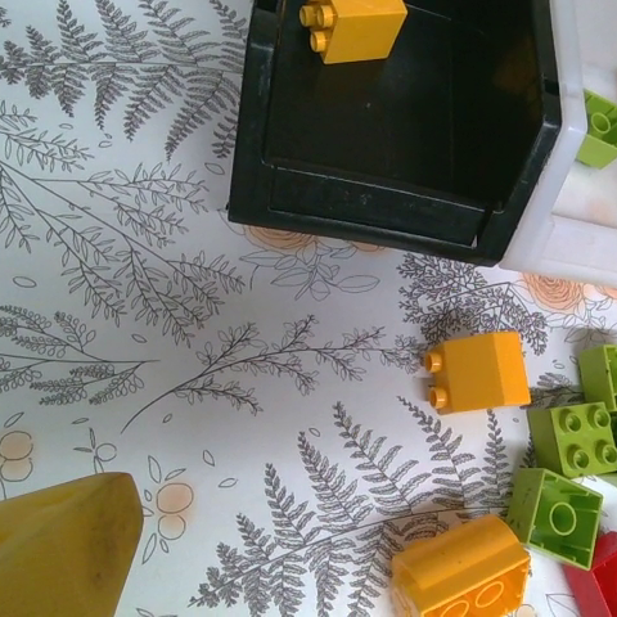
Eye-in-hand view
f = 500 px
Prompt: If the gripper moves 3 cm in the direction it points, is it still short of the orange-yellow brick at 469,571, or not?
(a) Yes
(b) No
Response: (a)

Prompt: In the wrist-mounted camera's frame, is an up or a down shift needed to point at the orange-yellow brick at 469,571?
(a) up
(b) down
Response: (b)

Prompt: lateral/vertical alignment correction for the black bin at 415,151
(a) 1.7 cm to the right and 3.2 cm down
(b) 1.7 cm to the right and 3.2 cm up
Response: (b)

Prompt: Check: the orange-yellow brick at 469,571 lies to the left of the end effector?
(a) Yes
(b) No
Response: (b)

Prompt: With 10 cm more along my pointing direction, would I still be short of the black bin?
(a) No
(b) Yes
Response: (b)

